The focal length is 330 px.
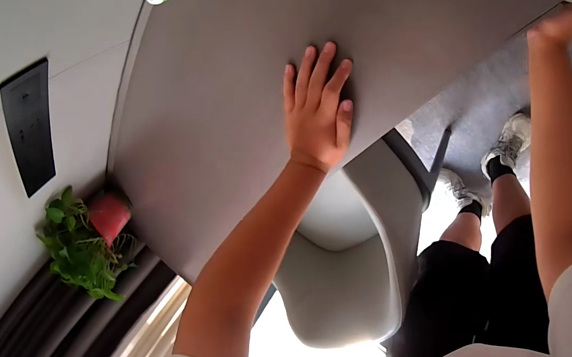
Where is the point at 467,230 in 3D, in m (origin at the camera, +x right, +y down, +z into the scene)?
(0.560, 0.160, 0.904)

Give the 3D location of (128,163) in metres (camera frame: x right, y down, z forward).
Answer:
(-0.441, -0.048, 0.837)

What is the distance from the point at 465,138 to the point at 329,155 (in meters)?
0.859

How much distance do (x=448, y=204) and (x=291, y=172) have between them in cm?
89.5

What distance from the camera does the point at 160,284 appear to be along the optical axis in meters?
1.149

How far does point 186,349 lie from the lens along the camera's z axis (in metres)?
0.305

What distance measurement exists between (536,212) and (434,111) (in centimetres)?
89.2

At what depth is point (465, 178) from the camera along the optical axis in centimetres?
115.3

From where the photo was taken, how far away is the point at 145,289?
3.473ft

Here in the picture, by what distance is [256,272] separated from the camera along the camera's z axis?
34.1 cm

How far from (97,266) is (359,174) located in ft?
2.317

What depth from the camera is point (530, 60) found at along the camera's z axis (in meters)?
0.304

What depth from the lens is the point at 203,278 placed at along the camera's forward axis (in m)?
0.335

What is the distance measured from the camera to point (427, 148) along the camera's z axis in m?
1.146

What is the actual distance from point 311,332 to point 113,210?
2.326 feet

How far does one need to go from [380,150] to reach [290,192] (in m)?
0.353

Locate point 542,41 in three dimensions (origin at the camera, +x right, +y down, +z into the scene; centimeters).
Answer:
(28.8, -17.3, 27.4)

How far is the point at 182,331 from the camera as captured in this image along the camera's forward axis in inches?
12.44
